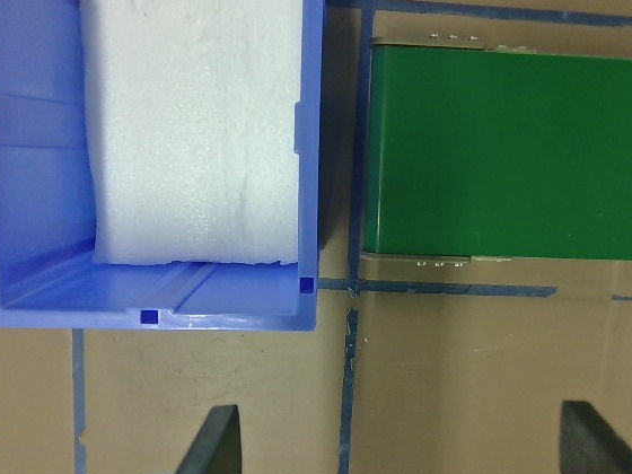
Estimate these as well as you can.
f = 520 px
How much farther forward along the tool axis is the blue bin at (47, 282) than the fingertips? Looks like 19.9 cm.
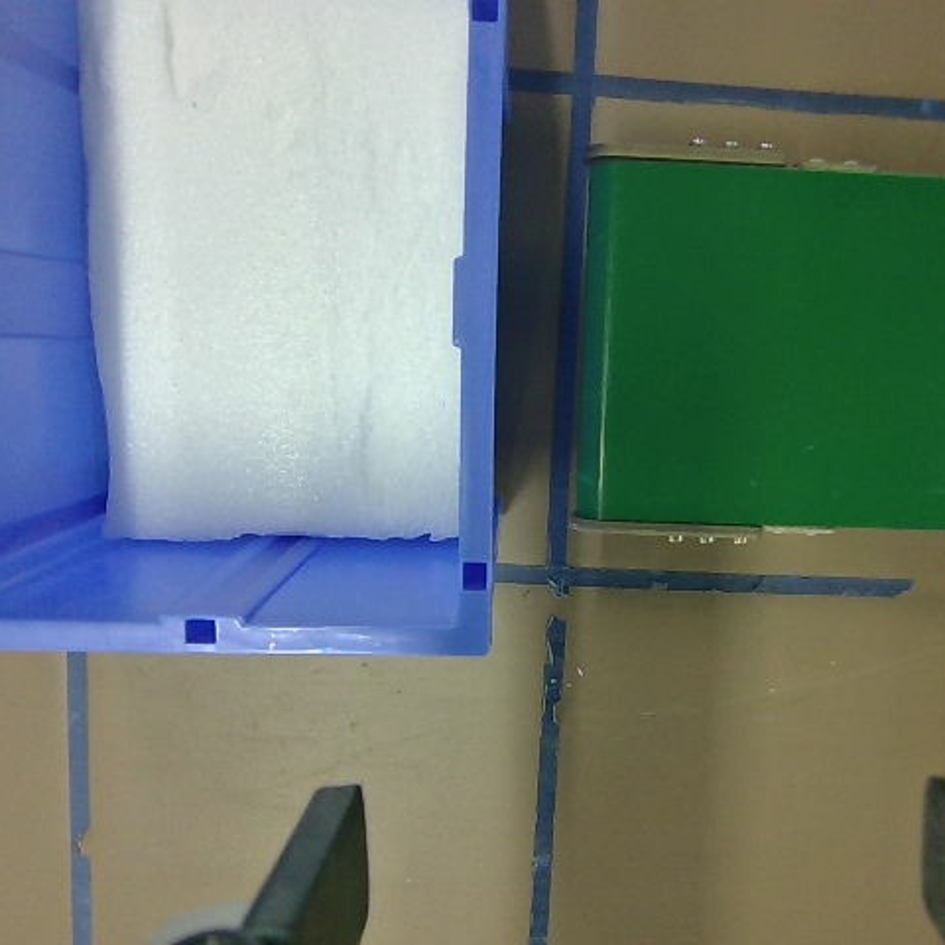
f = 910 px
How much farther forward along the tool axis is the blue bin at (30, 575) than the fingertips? Looks like 20.1 cm.
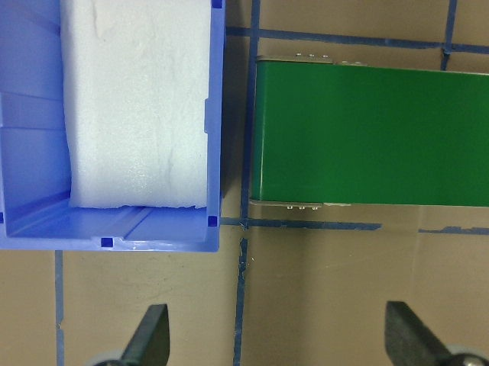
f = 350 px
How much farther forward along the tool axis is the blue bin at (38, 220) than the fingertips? Looks like 20.1 cm.
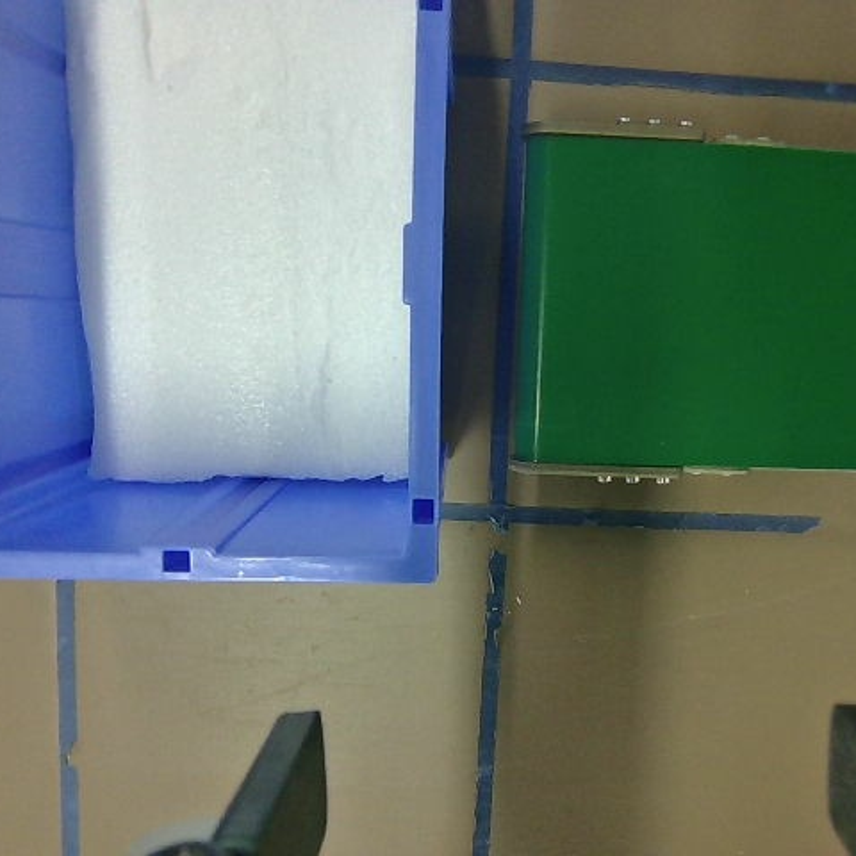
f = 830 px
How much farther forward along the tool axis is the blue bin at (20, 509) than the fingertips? Looks like 20.5 cm.
